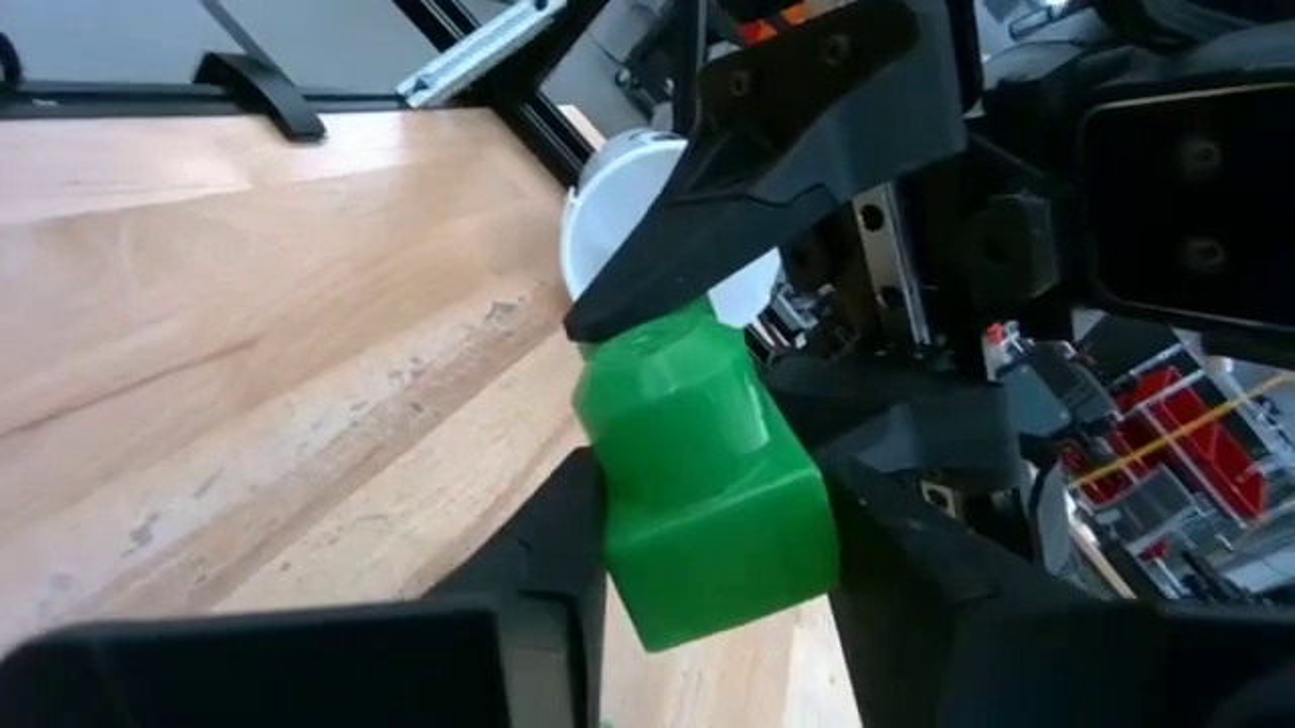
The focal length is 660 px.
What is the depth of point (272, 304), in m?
0.269
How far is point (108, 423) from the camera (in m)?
0.197
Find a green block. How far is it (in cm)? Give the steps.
Position in the image: (721, 532)
Edge pixels: (645, 326), (749, 620)
Apparent size = √((749 − 645)² + (620 − 326)²) = 312 px
Real size ≈ 4.5 cm
Depth = focal length × real size / apparent size = 660 × 4.5 / 312 = 9.5 cm
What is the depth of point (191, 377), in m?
0.225
